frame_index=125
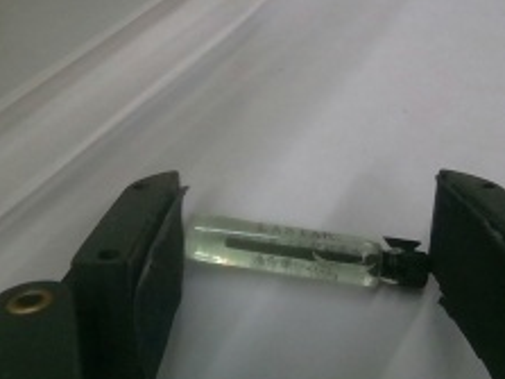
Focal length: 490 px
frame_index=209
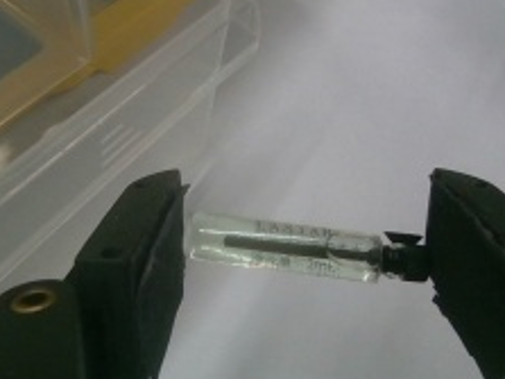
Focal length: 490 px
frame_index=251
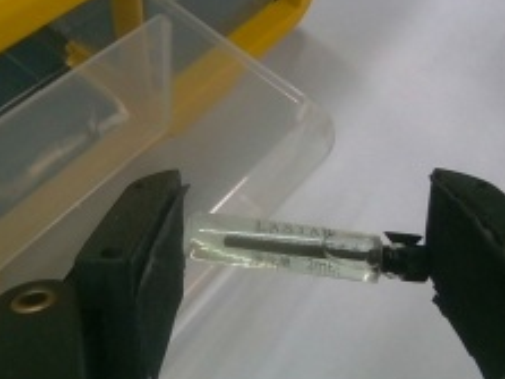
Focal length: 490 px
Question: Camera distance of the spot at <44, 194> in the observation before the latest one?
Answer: About 0.10m.

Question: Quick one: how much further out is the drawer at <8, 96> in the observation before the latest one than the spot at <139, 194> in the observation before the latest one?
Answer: Estimated 0.10m.

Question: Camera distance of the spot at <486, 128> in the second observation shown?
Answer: Roughly 0.27m.

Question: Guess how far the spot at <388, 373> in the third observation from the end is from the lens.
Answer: That's 0.10m.

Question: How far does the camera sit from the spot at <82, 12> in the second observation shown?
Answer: Depth: 0.19m.

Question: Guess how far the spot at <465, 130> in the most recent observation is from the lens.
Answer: Its depth is about 0.31m.

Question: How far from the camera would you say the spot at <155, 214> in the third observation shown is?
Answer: About 0.08m.

